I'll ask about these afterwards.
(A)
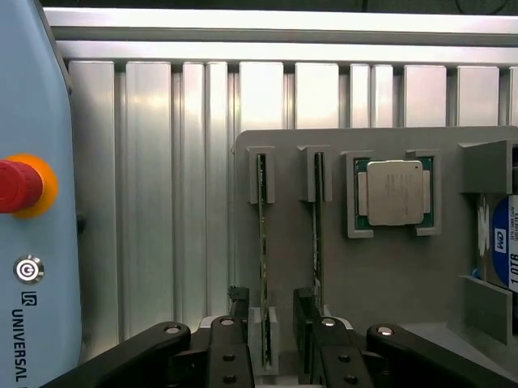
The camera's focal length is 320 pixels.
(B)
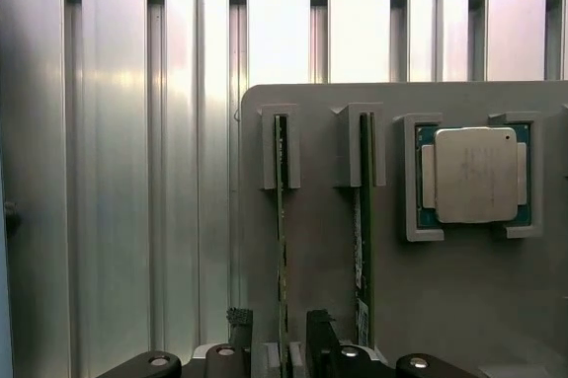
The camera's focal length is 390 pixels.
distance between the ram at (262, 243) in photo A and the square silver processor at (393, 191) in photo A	9.3 cm
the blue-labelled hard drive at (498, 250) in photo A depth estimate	20.4 cm
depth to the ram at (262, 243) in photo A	20.2 cm
